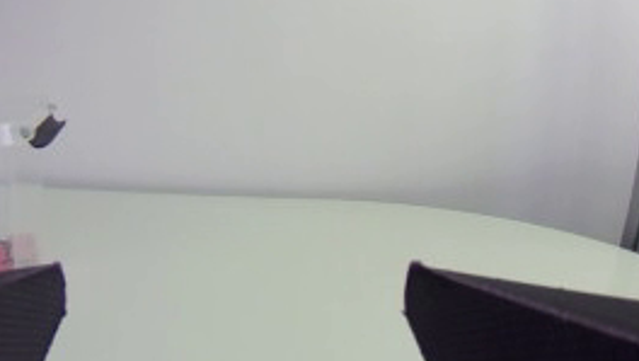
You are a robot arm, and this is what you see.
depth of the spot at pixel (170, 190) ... 31.7 inches
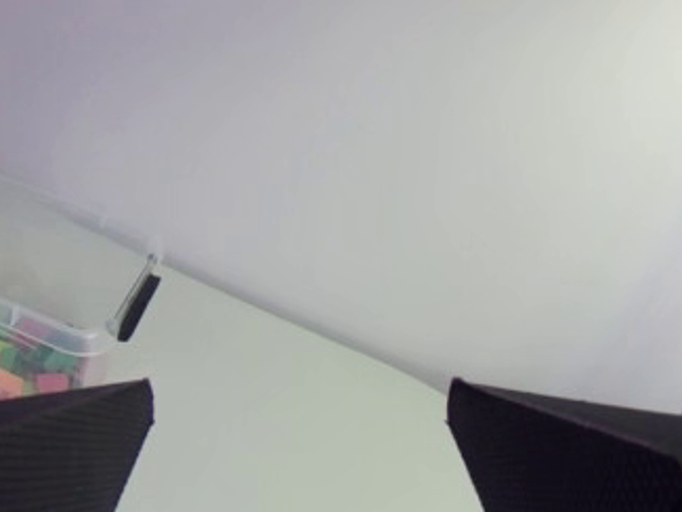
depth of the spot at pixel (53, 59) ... 24.8 inches
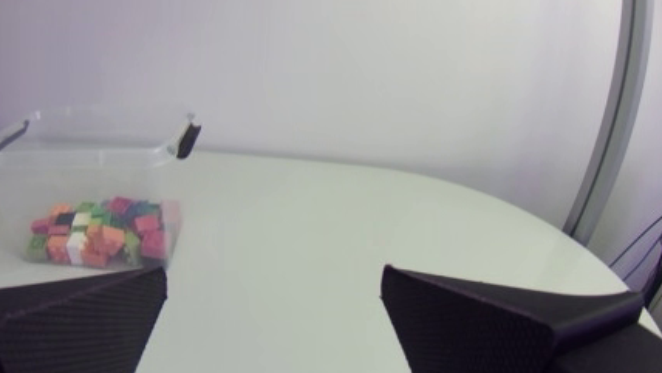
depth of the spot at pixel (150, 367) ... 11.0 inches
